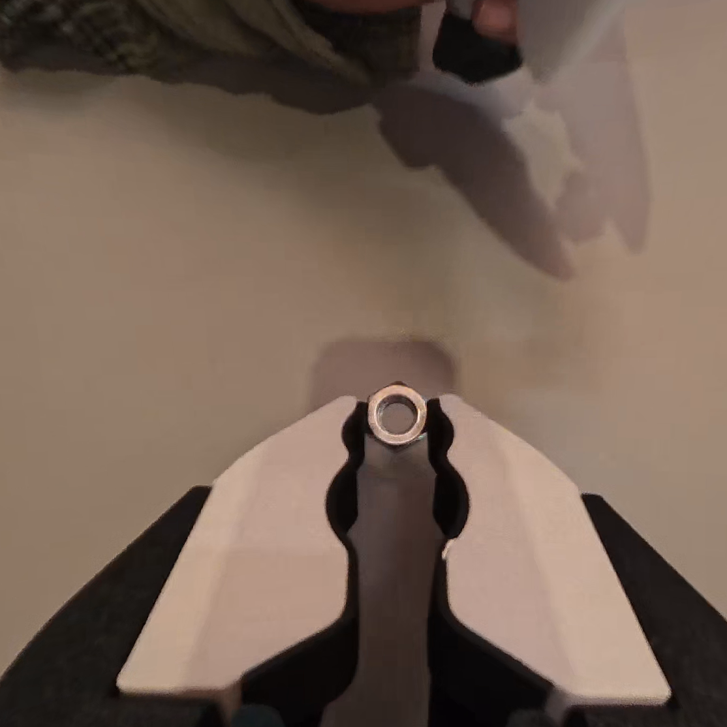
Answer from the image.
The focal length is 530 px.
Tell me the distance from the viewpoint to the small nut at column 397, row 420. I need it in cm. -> roughly 14.8 centimetres
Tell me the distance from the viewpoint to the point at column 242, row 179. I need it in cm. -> roughly 21.4 centimetres
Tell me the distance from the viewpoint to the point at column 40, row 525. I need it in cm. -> roughly 17.6 centimetres
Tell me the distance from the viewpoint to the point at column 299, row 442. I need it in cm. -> roughly 10.7 centimetres
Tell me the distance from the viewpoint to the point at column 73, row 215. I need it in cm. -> roughly 21.6 centimetres
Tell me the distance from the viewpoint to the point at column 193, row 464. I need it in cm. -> roughly 17.8 centimetres
